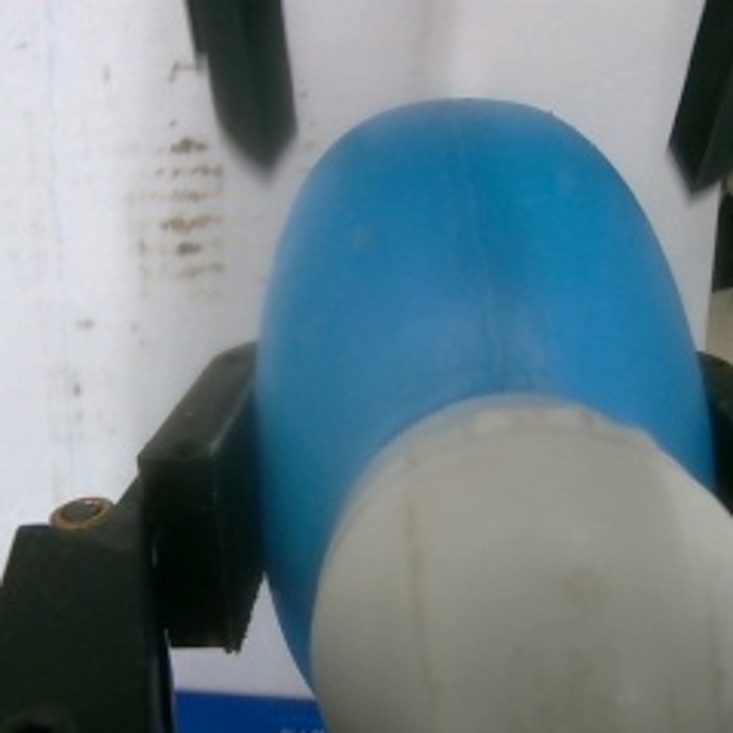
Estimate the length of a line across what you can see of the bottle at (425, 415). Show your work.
Actual size ≈ 5.5 cm
Endpoints: (258, 417), (703, 414)
Apparent size = √((703 − 258)² + (417 − 414)²) = 445 px
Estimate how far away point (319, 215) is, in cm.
8.9
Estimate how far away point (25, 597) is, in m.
0.061
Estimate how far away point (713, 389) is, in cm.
9.0
